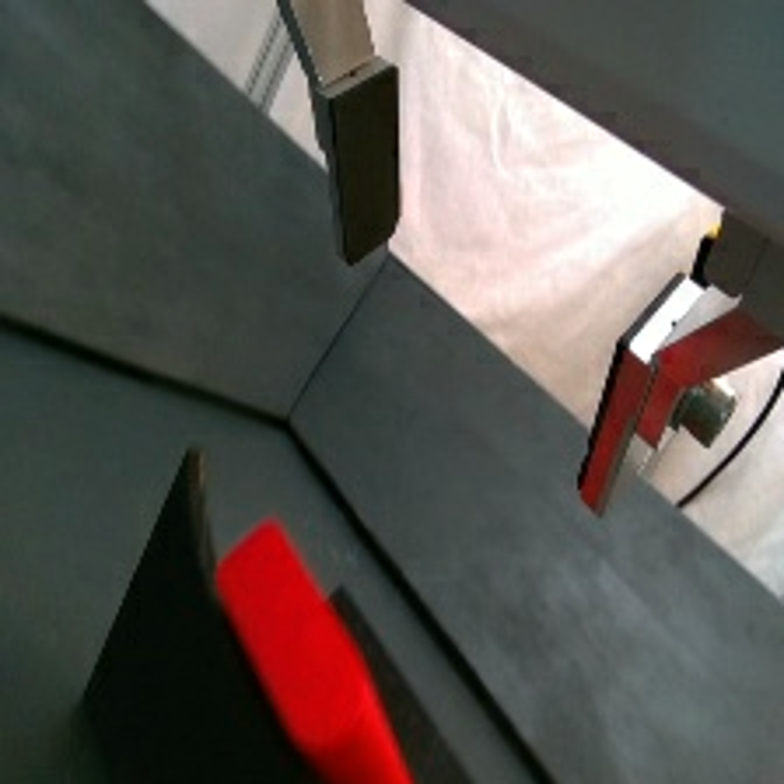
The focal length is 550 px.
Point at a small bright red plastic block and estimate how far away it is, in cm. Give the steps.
Location: (313, 673)
Endpoints: (278, 716), (364, 670)
Size in the image = sqrt((364 - 278)^2 + (716 - 670)^2) = 98 px
Physical size: about 2.2 cm
Depth = focal length * physical size / size in the image = 550 * 2.2 / 98 = 12.3 cm
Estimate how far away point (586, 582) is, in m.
0.39
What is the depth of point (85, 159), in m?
0.34
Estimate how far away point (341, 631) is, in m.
0.14
